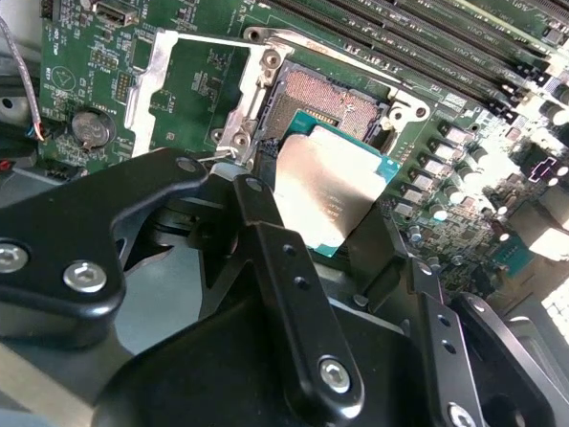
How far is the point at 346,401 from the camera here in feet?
0.198

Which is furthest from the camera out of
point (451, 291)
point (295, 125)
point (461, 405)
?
point (451, 291)

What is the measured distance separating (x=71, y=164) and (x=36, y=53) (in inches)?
2.44

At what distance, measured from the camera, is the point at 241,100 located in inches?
7.39

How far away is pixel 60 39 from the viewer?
0.613ft

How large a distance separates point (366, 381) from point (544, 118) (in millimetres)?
194

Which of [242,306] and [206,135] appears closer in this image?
[242,306]

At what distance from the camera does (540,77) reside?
17.3cm

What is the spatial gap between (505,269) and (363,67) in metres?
0.169

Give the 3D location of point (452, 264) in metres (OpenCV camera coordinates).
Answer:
(0.117, 0.035, 0.259)

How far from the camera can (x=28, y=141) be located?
23.1 centimetres

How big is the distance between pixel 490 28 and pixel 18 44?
242mm

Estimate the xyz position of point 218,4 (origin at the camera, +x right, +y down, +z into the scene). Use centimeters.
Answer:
(-3.0, -9.7, 17.4)

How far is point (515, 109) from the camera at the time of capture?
18.1cm

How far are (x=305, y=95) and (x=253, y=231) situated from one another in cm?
12.2

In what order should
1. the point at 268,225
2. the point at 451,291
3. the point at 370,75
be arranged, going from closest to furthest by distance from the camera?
the point at 268,225
the point at 370,75
the point at 451,291

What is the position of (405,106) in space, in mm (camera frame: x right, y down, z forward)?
(62, -55, 192)

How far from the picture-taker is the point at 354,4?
0.552 feet

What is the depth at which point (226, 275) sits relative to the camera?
10.1cm

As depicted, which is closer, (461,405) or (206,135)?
(461,405)

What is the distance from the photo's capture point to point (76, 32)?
0.184 m

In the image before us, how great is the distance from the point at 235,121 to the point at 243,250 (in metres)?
0.117

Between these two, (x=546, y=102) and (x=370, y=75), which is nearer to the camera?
(x=370, y=75)
